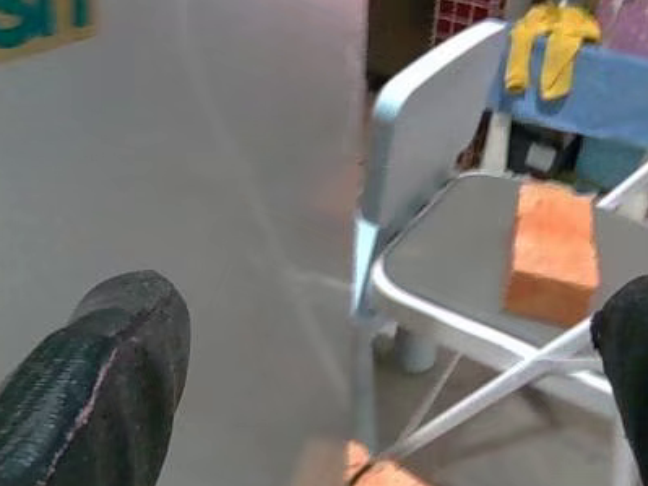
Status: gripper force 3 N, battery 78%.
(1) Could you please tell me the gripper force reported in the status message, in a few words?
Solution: It is 3 N.
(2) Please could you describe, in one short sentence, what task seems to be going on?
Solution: The gripper is open and may be about to pick up or move an orange block, though the exact task is unclear.
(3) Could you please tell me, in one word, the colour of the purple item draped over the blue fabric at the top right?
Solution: Yellow
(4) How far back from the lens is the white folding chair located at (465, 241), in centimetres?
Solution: about 85.3 centimeters
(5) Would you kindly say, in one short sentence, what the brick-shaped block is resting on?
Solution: It is resting on the seat of a folding chair.
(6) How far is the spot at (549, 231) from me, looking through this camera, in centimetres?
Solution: about 79.1 centimeters
